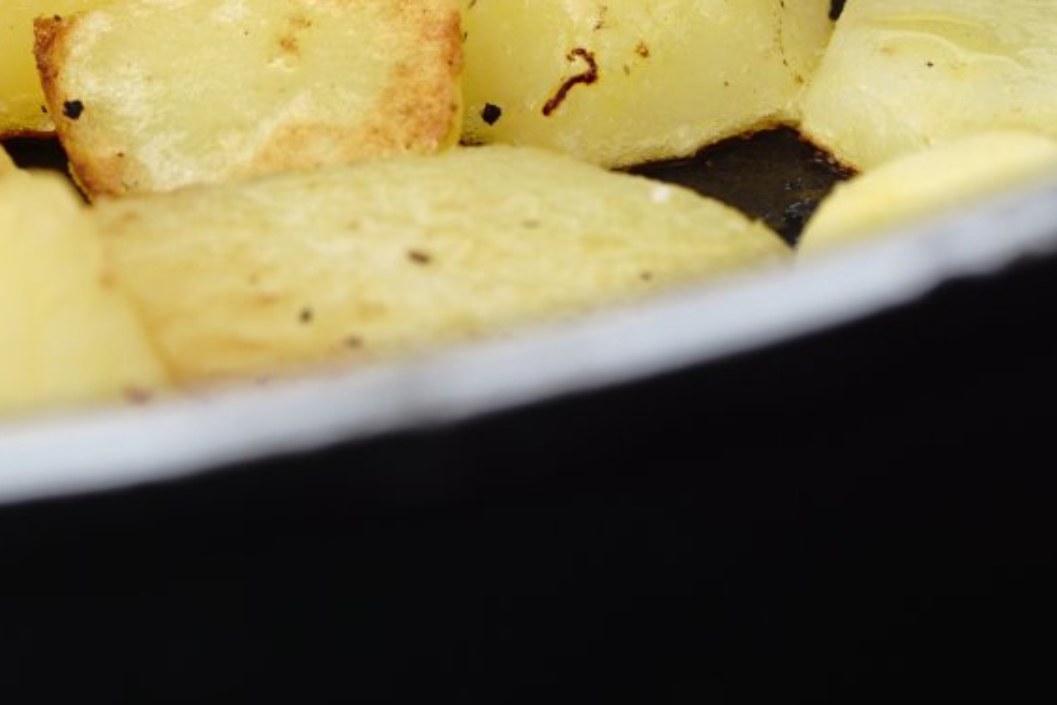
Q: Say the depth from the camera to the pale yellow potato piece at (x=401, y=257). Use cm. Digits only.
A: 24.9
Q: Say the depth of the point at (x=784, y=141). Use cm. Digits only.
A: 30.1
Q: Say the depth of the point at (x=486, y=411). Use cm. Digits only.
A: 18.5
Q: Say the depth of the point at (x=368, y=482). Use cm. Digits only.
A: 18.6
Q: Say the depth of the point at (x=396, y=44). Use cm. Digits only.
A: 27.6
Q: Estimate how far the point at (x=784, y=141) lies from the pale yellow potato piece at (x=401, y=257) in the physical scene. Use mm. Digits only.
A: 57
